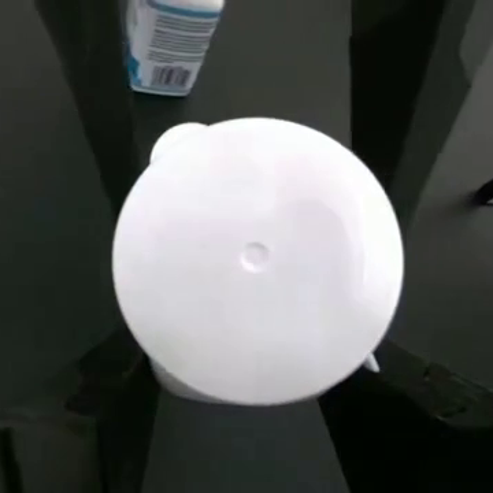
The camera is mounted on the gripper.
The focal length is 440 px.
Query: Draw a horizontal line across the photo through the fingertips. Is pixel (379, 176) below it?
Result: no
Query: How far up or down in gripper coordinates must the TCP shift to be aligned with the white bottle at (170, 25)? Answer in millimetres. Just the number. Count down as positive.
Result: -80
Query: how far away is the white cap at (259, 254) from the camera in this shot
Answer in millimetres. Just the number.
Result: 68
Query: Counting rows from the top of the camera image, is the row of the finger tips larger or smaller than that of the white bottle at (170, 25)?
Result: larger
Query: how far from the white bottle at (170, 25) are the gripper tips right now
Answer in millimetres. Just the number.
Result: 150
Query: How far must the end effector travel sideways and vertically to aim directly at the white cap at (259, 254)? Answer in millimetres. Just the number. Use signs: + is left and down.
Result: [0, -31]
